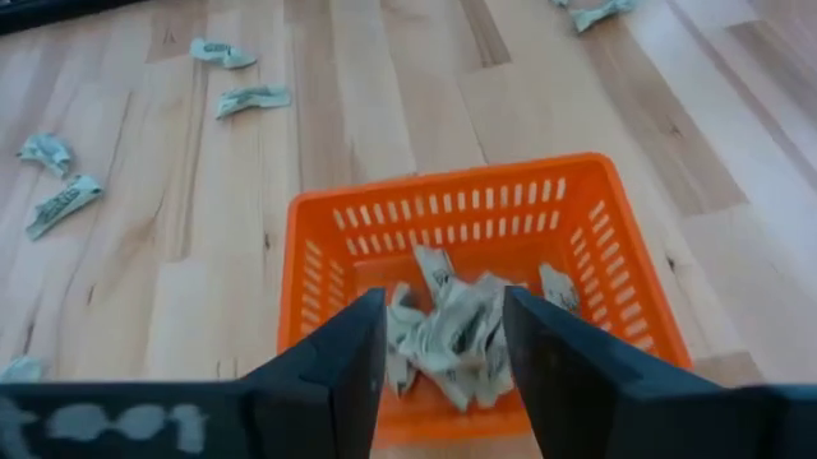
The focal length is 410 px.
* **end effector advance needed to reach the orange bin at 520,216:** 4.4 in
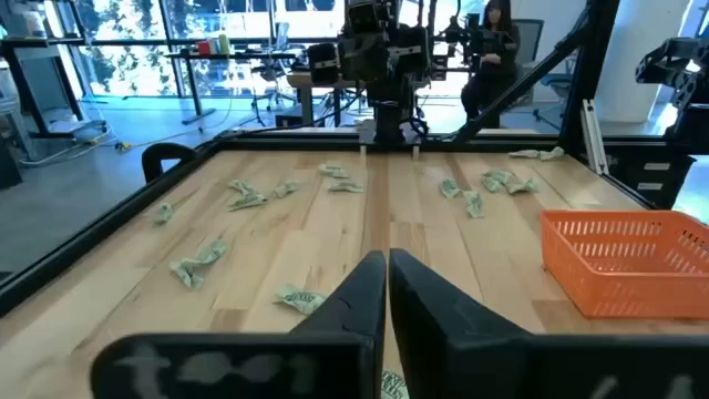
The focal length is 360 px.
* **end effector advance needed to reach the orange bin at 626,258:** 9.8 in
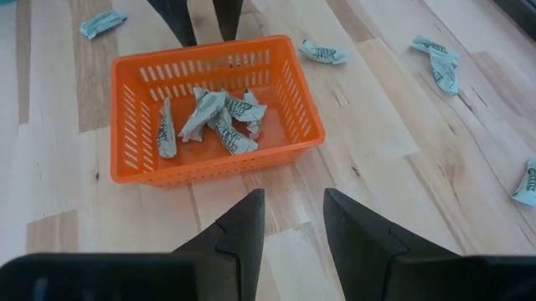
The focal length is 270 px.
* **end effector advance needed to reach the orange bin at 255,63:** 6.9 in
